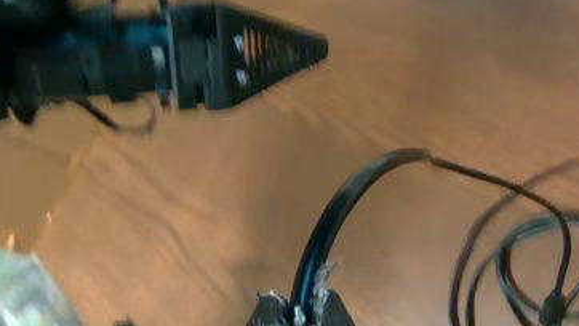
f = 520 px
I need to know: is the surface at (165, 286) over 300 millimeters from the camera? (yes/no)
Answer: Yes
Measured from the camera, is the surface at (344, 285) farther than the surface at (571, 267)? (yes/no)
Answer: Yes
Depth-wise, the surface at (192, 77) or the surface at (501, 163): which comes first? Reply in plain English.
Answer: I'd say the surface at (192, 77).
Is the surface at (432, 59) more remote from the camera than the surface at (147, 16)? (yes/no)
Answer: Yes
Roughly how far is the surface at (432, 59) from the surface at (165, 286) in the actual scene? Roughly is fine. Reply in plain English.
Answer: It's about 482 millimeters.
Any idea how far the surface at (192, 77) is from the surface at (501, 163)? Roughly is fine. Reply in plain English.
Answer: About 343 millimeters.
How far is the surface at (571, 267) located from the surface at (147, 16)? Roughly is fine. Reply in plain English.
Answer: Best guess: 402 millimeters.
